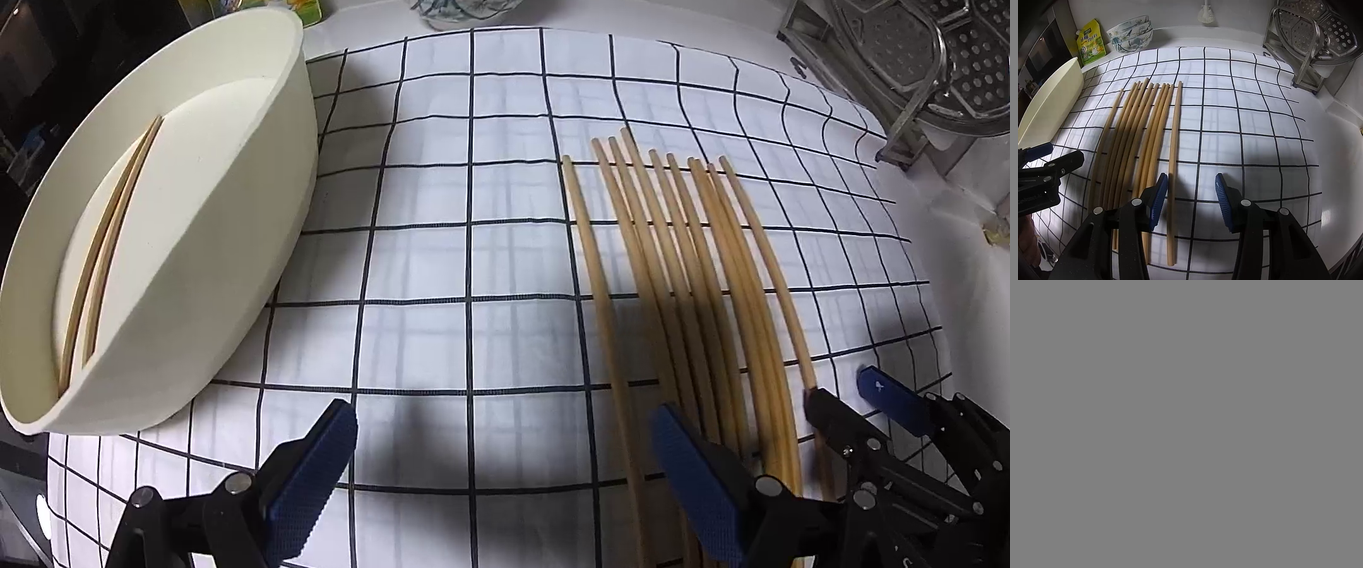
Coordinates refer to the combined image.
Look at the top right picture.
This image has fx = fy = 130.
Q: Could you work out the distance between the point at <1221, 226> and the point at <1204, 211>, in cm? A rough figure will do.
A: Around 2 cm, point to point.
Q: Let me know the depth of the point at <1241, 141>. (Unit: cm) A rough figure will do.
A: Maybe 14 cm.
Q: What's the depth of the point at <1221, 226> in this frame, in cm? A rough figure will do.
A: Its depth is about 11 cm.
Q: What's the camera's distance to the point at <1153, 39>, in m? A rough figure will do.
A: I'd say 0.31 m.
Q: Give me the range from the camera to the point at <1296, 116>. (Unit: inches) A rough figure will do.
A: The depth is 6 in.
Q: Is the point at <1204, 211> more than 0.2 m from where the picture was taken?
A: nope
